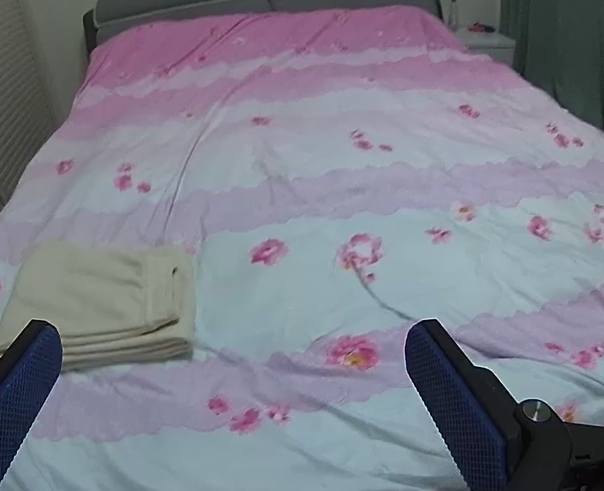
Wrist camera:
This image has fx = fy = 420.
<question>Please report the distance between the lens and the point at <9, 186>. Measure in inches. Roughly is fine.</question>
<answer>The range from the camera to the point at <9, 186> is 62 in.</answer>
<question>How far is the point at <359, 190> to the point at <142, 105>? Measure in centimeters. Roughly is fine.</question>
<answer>The distance from the point at <359, 190> to the point at <142, 105> is 78 cm.</answer>
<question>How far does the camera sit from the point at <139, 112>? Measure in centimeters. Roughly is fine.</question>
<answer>The range from the camera to the point at <139, 112> is 115 cm.</answer>
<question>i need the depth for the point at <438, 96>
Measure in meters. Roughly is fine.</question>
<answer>From the lens, the point at <438, 96> is about 1.13 m away.</answer>
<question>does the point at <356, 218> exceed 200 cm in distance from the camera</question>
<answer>nope</answer>
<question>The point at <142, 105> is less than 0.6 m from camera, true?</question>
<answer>nope</answer>
